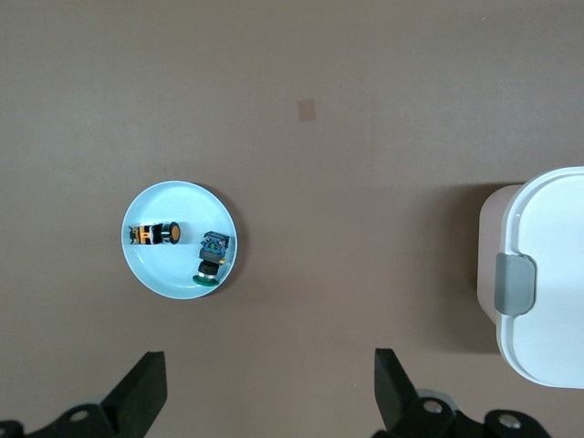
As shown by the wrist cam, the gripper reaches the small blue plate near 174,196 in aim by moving up.
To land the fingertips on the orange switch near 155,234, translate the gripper 20 centimetres left, 1 centimetre up and 36 centimetres forward.
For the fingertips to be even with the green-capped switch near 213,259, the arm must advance 36 centimetres.
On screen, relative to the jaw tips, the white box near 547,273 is higher.
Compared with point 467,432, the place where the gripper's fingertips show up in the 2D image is higher.
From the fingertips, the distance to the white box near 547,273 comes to 34 centimetres.
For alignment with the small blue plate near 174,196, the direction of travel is left.
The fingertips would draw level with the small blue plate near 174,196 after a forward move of 39 centimetres.
